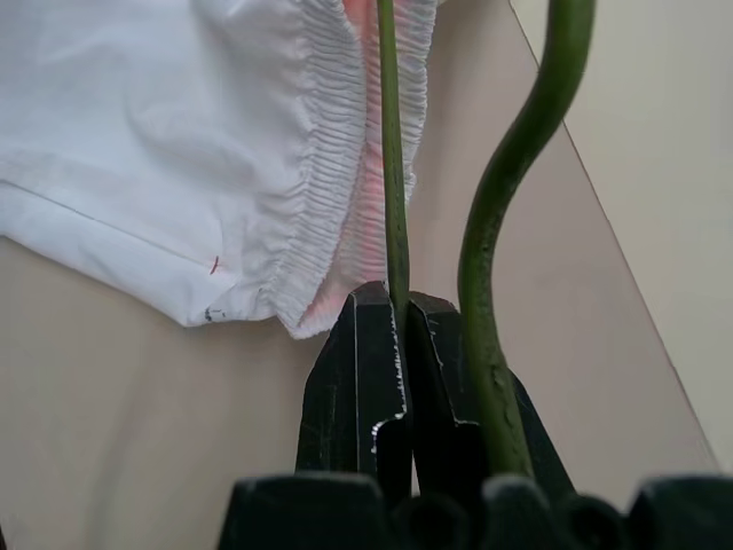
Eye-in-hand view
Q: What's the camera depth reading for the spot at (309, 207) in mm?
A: 156 millimetres.
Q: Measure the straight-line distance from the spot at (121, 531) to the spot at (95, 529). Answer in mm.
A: 11 millimetres.
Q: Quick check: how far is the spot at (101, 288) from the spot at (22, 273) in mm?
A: 34 millimetres.
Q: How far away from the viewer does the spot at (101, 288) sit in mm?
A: 215 millimetres.
